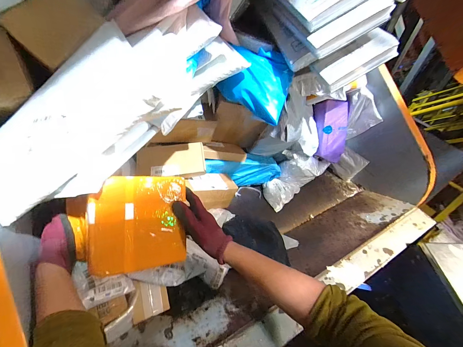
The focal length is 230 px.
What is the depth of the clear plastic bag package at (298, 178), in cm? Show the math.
Edge pixels: (274, 211), (329, 163)
True span ≈ 27.5 cm
Span in pixels = √((329 - 274)² + (211 - 163)²) = 73 px
Distance = focal length · true span / span in pixels = 230 · 27.5 / 73 = 86.6 cm
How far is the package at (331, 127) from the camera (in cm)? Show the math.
Edge pixels: (330, 99), (330, 163)
True span ≈ 23.5 cm
Span in pixels = 163 - 99 = 64 px
Distance = focal length · true span / span in pixels = 230 · 23.5 / 64 = 84.5 cm
